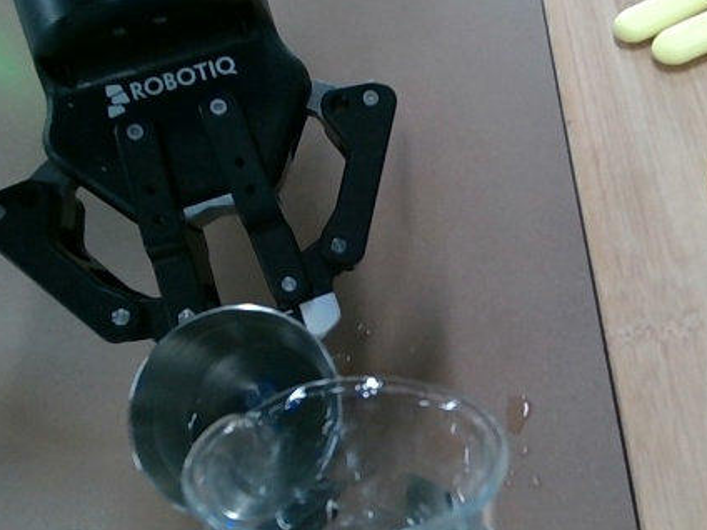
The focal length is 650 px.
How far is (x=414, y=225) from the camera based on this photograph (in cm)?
32.5

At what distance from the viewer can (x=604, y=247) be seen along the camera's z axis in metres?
0.252

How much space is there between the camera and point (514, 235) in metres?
0.295

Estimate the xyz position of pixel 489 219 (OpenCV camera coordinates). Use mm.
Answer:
(66, -22, 307)

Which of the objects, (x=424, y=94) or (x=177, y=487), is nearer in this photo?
(x=177, y=487)

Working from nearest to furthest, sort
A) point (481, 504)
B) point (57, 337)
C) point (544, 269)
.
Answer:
point (481, 504)
point (544, 269)
point (57, 337)

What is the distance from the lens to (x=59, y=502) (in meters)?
0.337

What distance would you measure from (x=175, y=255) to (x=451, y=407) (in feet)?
0.327

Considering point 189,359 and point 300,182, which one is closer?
point 189,359

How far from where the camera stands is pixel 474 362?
273mm

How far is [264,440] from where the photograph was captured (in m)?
0.143

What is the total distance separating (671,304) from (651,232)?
0.033 meters

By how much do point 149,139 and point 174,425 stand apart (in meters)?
0.087

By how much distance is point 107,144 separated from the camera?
207 mm

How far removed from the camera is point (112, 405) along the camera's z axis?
35.4 cm

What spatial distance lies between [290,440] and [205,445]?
1.9 centimetres

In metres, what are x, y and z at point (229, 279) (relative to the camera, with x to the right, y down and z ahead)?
(-0.067, 0.008, 0.364)

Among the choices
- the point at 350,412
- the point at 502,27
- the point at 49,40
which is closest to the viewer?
the point at 350,412

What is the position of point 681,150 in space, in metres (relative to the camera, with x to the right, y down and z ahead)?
(0.138, -0.048, 0.258)

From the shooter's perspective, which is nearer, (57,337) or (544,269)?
(544,269)

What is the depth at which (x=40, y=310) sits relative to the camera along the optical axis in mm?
422

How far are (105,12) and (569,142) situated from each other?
195mm
